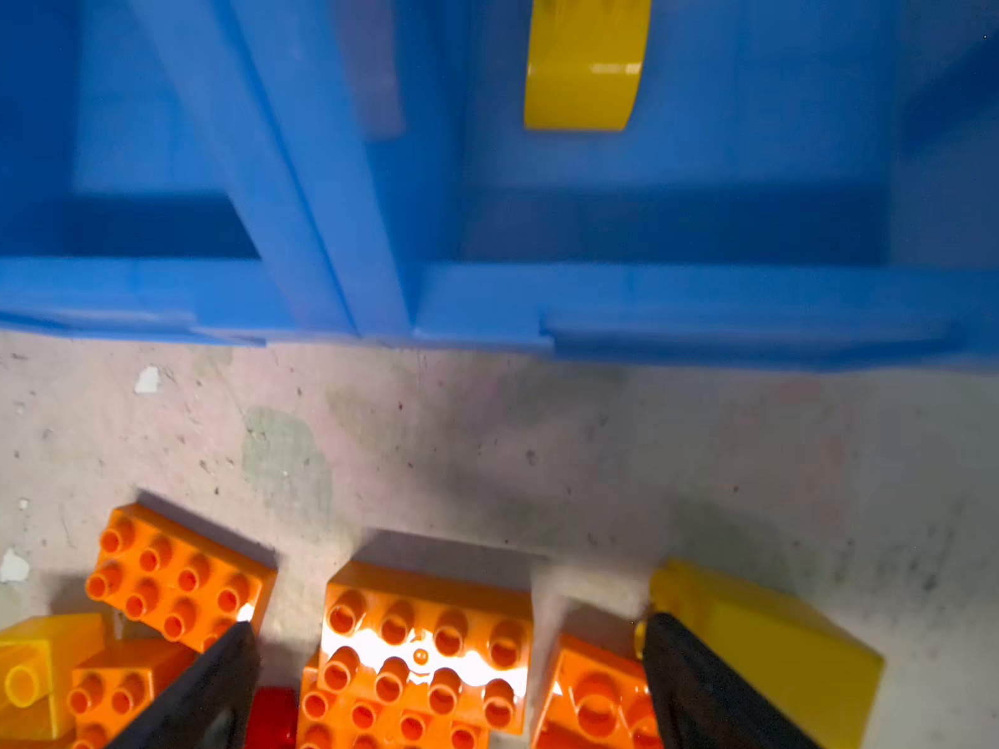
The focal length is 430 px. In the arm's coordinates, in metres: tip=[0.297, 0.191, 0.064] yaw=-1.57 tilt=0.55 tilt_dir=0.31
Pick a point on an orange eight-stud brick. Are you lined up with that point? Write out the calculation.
Orange eight-stud brick: at (424, 629)
Spot straight below the gripper: (470, 558)
Error right in the picture ~ -0.012 m
Error up in the picture ~ -0.015 m
Picture right, in the arm's axes = (cos(yaw), sin(yaw)) = (cos(-1.57), sin(-1.57)) = (0.001, -1.000)
Picture up, in the arm's axes = (-sin(yaw), cos(yaw)) = (1.000, 0.001)
Move = error right * picture right + error up * picture up = -0.012 * (0.001, -1.000) + (-0.015) * (1.000, 0.001) = (-0.015, 0.012) m
New position = tip + move = (0.297, 0.191) + (-0.015, 0.012) = (0.282, 0.203) m
Length of the move = sqrt((-0.015)**2 + 0.012**2) = 0.019 m
Lined up (within 0.02 m)? 0.019 < 0.02, so yes
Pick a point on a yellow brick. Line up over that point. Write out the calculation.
Yellow brick: at (768, 648)
Spot straight below the gripper: (470, 558)
Error right in the picture ~ 0.077 m
Error up in the picture ~ -0.007 m
Picture right, in the arm's axes = (cos(yaw), sin(yaw)) = (cos(-1.57), sin(-1.57)) = (0.001, -1.000)
Picture up, in the arm's axes = (-sin(yaw), cos(yaw)) = (1.000, 0.001)
Move = error right * picture right + error up * picture up = 0.077 * (0.001, -1.000) + (-0.007) * (1.000, 0.001) = (-0.007, -0.077) m
New position = tip + move = (0.297, 0.191) + (-0.007, -0.077) = (0.290, 0.114) m
Length of the move = sqrt((-0.007)**2 + (-0.077)**2) = 0.077 m
Lined up already (within 0.02 m)? 0.077 >= 0.02, so no
